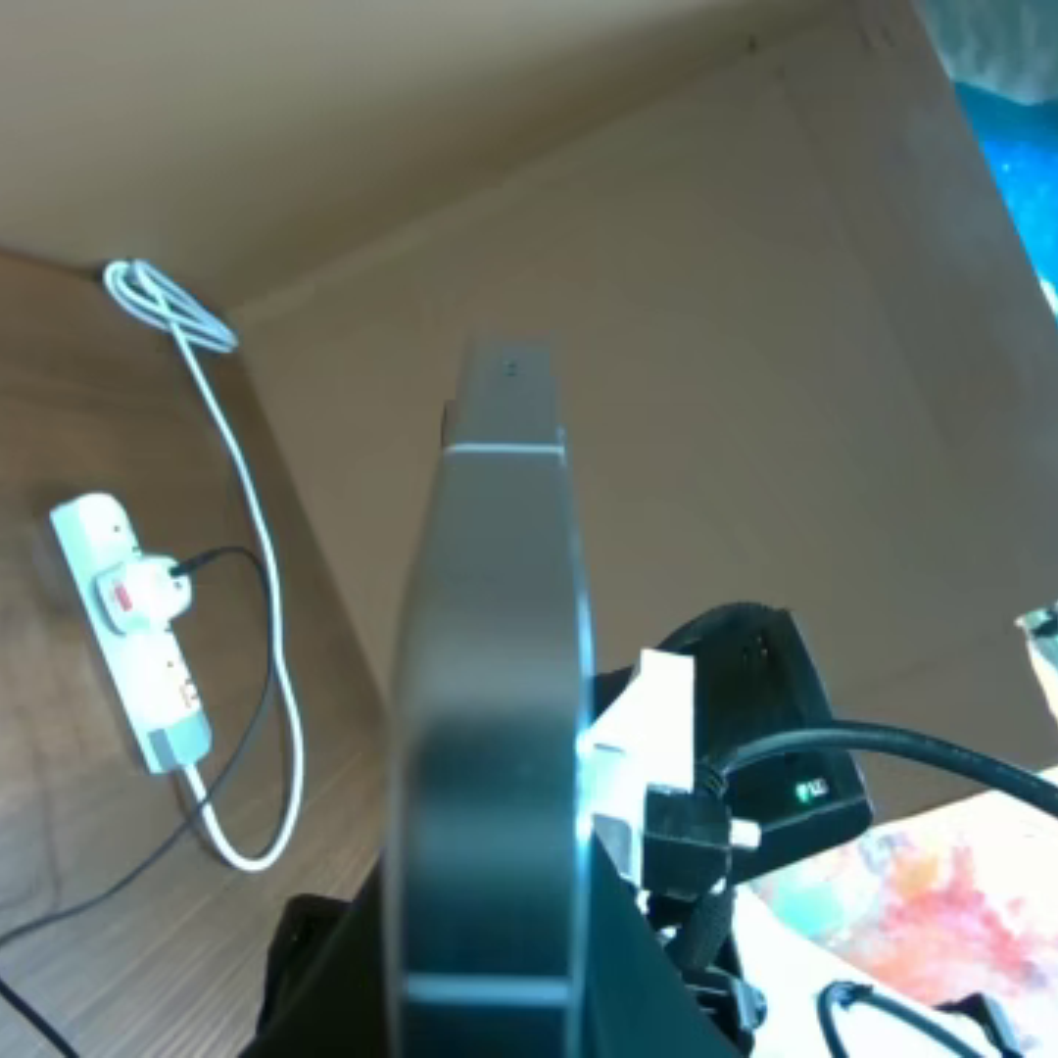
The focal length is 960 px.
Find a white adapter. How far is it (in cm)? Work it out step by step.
Location: (133, 592)
Opposite edges: (99, 496), (198, 760)
Size in pixels = √((198 − 99)² + (760 − 496)²) = 282 px
Physical size ≈ 20.3 cm
Depth = focal length × physical size / size in pixels = 960 × 20.3 / 282 = 69.1 cm
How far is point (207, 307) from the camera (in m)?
1.029
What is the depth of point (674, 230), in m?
0.964
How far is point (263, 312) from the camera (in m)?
1.068
